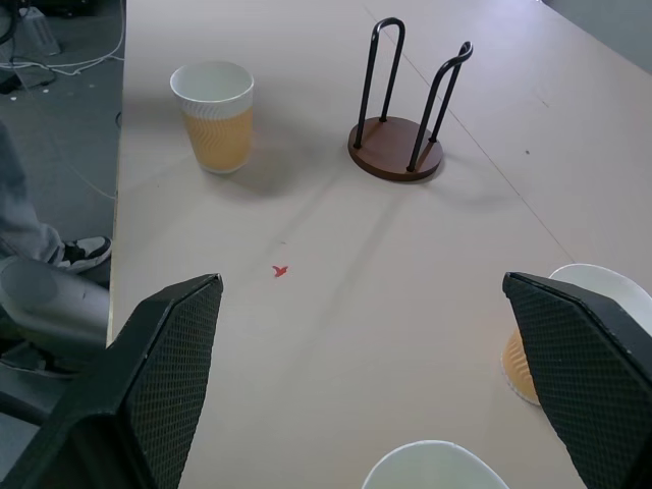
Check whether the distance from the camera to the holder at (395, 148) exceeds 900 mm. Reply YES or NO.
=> NO
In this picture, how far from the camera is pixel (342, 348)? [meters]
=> Pixel (342, 348) sits about 0.292 m away.
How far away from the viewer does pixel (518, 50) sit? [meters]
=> Approximately 0.668 m.
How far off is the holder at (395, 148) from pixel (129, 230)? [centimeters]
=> The distance is about 28.0 cm.
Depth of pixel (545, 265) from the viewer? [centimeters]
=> Approximately 36.5 cm.
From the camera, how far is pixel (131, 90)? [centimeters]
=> Somewhere near 48.7 cm.
